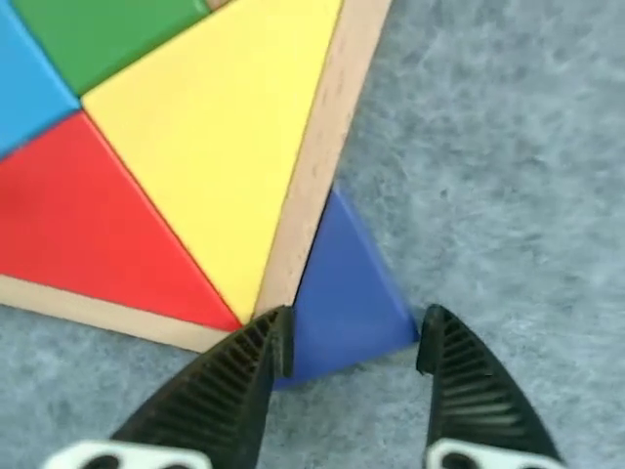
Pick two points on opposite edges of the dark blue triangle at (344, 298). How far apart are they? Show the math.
True size ≈ 3.3 cm
Opposite edges: (299, 287), (413, 315)
Size in the image = √((413 - 299)² + (315 - 287)²) = 117 px
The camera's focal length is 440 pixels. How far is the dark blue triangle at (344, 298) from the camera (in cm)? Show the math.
Depth = focal length × true size / size in the image = 440 × 3.3 / 117 = 12.4 cm
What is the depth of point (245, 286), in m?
0.111
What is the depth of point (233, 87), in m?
0.092
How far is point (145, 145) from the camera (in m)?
0.097
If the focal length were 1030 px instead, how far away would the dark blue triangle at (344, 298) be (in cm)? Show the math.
Depth = focal length × true size / size in the image = 1030 × 3.3 / 117 = 29.1 cm
